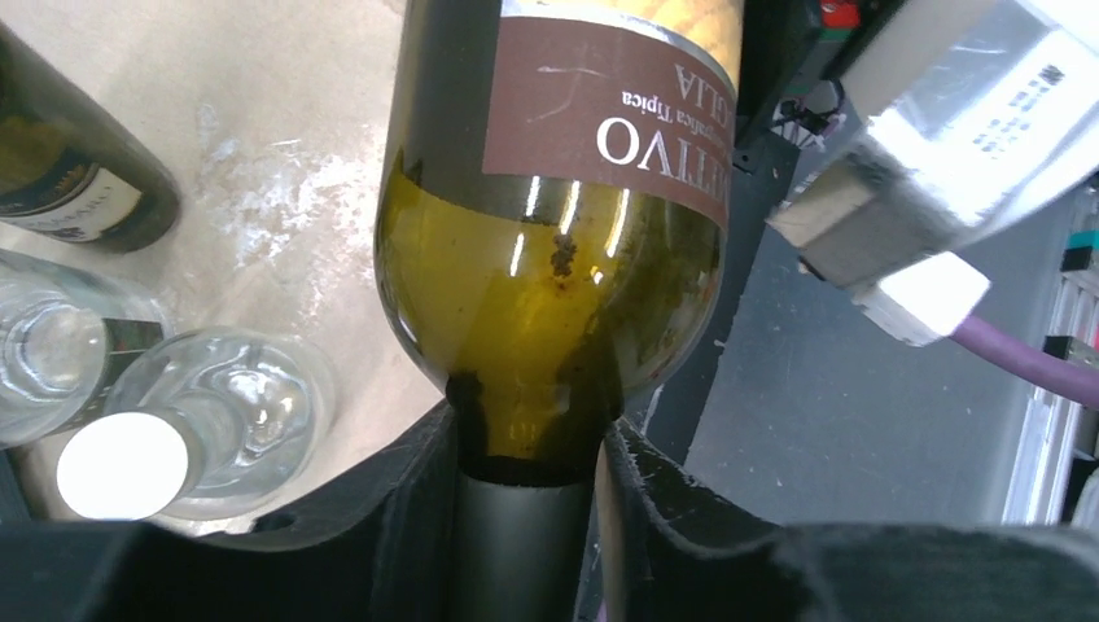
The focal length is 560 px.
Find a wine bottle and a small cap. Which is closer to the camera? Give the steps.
Wine bottle: pixel (551, 227), depth ≈ 10.6 cm
Small cap: pixel (123, 456), depth ≈ 16.1 cm
Depths: 10.6 < 16.1
Closer to the camera: wine bottle
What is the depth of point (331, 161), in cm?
41.0
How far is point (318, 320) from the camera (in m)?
0.401
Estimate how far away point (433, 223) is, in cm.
11.2
